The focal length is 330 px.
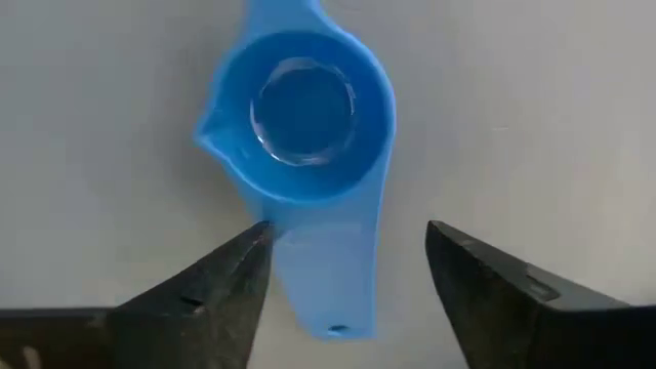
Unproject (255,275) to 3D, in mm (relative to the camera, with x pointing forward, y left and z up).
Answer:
(85, 19, -23)

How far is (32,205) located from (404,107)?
0.144 metres

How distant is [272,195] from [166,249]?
0.064m

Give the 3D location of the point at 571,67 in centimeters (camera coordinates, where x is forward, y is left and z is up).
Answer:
(12.6, -9.2, 4.5)

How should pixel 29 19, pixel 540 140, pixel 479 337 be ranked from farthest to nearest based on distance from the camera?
pixel 540 140 → pixel 29 19 → pixel 479 337

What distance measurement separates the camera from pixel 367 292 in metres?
0.135

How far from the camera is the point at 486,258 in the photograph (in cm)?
7.8

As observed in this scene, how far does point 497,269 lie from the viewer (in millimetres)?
72

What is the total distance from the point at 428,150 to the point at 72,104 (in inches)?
5.09

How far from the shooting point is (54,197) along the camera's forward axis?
0.123 metres

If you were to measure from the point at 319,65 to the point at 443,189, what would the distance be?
71mm

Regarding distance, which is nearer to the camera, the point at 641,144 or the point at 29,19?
the point at 29,19

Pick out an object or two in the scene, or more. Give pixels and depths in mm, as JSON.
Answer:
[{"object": "blue cup", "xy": [308, 113], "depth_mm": 111}]

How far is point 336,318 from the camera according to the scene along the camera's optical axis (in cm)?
13.8

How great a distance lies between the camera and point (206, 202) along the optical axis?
0.424ft

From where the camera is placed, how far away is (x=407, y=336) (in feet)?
0.522

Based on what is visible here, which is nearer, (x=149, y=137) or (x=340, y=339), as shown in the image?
(x=149, y=137)

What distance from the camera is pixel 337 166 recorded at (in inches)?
4.37
